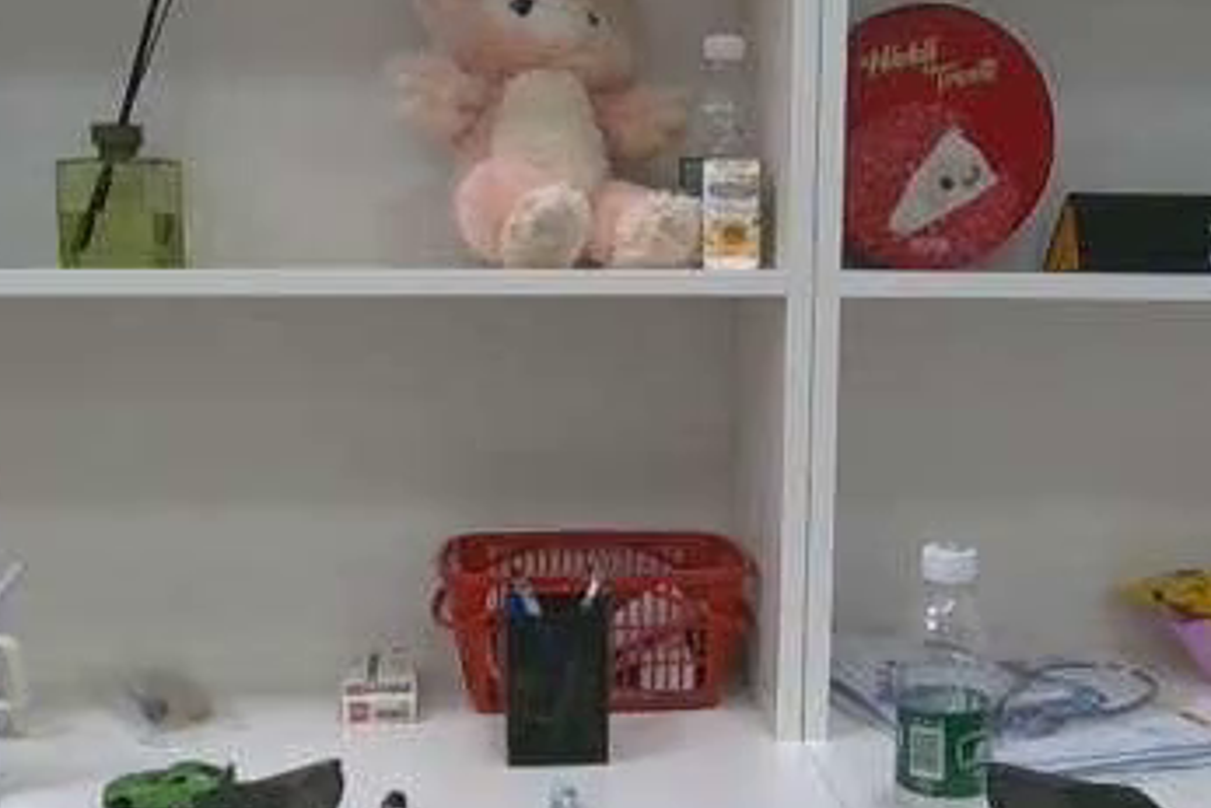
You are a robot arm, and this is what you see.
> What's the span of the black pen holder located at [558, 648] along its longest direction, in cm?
11.7 centimeters
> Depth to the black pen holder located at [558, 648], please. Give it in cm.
95.2 centimeters
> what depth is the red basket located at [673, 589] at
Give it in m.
1.060 meters
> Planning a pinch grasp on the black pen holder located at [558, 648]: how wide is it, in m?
0.070 meters
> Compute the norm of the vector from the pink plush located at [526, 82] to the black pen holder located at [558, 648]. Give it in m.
0.435 meters
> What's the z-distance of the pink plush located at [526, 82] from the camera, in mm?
1050 millimeters
